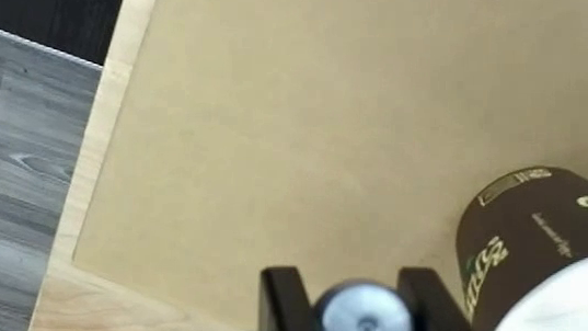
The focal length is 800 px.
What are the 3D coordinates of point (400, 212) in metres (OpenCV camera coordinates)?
(0.042, 0.019, 0.327)

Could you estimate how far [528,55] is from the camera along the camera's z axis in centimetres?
30.8

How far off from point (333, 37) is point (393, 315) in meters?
0.167

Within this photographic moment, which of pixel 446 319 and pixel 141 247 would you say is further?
pixel 141 247

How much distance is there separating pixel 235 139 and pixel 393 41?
6.9 centimetres

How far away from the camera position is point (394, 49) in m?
0.306

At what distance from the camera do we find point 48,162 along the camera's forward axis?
130.0 centimetres

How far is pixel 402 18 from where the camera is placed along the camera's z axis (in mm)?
303

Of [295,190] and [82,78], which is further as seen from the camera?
[82,78]

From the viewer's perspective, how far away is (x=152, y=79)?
0.308 meters

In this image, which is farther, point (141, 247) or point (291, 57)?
point (141, 247)

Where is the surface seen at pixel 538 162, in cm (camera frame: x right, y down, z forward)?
(9.2, 0.0, 32.1)

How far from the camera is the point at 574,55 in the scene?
1.013 ft

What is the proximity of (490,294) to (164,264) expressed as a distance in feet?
0.461

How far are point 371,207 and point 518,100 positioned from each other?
6.7 cm

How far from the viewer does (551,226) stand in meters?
0.254

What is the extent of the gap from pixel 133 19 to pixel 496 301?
22.3 cm

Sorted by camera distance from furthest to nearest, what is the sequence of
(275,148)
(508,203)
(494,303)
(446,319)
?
1. (275,148)
2. (508,203)
3. (494,303)
4. (446,319)

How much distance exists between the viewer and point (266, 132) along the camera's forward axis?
1.034ft

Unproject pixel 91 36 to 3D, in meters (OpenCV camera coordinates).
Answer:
(-0.314, -0.198, 1.238)

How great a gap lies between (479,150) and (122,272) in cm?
15.2

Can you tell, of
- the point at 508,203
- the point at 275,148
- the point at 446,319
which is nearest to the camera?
the point at 446,319

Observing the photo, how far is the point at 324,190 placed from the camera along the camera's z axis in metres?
0.323
